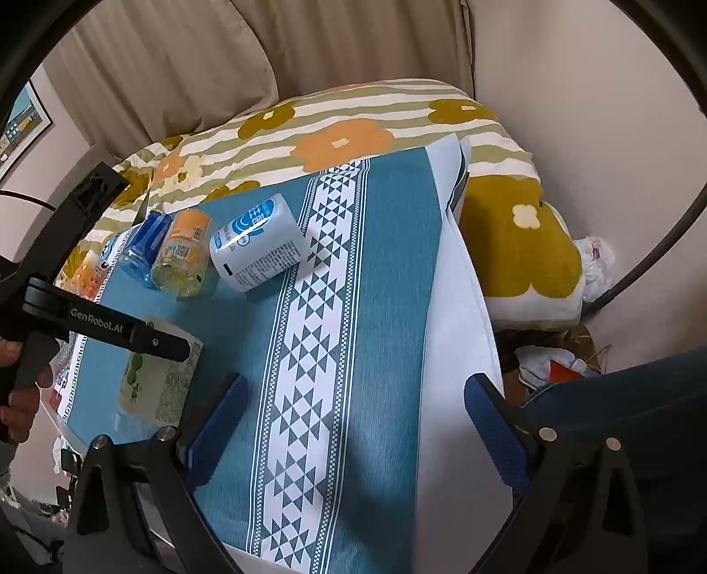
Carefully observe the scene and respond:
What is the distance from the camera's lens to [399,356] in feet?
0.60

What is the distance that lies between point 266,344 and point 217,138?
1113mm

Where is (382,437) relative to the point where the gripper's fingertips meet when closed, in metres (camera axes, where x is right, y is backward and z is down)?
(0.017, -0.030, 0.052)

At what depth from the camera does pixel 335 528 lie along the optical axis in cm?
13.1

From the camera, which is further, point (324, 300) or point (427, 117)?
point (427, 117)

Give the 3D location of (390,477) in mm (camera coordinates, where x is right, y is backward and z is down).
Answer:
(23, -145, 112)

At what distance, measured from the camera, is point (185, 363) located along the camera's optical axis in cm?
19.7

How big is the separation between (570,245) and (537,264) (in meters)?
0.09

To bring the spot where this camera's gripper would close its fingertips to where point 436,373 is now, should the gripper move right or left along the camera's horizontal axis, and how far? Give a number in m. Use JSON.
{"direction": "right", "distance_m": 0.041}

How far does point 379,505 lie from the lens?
0.14m

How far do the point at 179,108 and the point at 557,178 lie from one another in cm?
177.6

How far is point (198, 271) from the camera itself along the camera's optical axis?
23.4 centimetres

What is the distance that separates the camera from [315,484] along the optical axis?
0.15 meters

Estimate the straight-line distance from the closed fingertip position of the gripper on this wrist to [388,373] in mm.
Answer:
56

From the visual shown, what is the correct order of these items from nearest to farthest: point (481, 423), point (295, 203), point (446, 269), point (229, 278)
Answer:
1. point (481, 423)
2. point (446, 269)
3. point (229, 278)
4. point (295, 203)

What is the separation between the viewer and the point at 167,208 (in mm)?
746

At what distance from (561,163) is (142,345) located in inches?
35.05

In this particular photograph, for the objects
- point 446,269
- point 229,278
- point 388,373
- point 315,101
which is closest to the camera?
point 446,269

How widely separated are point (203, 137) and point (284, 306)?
47.72 inches

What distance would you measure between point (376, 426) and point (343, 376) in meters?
0.04

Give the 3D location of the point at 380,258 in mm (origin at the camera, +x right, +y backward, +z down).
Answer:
(22, -225, -36)

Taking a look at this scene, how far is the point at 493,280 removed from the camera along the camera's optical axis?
33.8 centimetres

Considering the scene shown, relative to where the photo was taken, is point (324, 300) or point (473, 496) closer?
point (473, 496)

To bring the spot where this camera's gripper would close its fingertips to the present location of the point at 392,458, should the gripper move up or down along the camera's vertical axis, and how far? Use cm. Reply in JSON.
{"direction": "down", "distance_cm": 6.4}

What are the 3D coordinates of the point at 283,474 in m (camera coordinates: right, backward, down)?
(-0.049, -0.158, 0.122)

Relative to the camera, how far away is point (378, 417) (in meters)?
0.17

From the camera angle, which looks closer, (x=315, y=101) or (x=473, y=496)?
(x=473, y=496)
